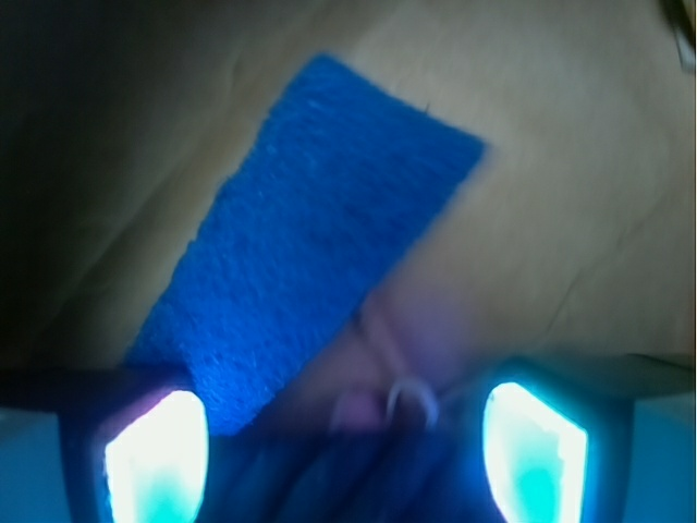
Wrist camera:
Checking: how far is the surface at (215, 28) from my camera right now (cm)? -> 8.9
Checking: how far is the surface at (453, 314) from my camera right now (cm)? -> 9.0
Checking: how far is the surface at (478, 270) from my camera right now (cm)? -> 8.9
Checking: how far is the surface at (630, 21) from my camera right now (cm)? -> 8.2
Checking: how far is the surface at (184, 315) from my camera right now (cm)? -> 9.4
Checking: how far is the surface at (319, 181) from my camera right now (cm)? -> 9.1
Distance of the surface at (319, 181) relative to the surface at (453, 314) (cm)? -> 4.8
